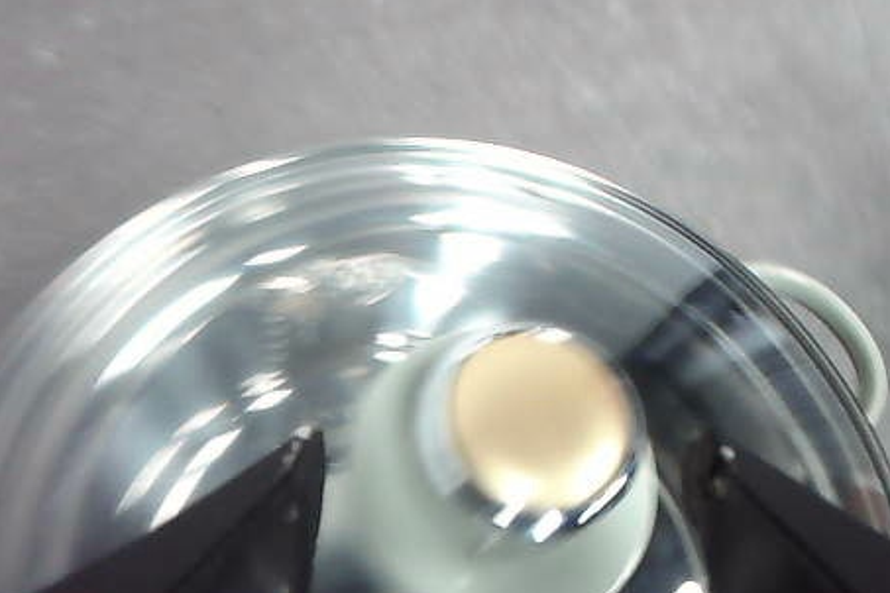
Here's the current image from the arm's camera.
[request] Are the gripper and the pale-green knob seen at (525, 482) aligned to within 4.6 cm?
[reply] yes
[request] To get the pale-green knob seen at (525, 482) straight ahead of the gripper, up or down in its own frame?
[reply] down
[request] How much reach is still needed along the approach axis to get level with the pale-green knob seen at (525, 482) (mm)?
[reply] 34 mm
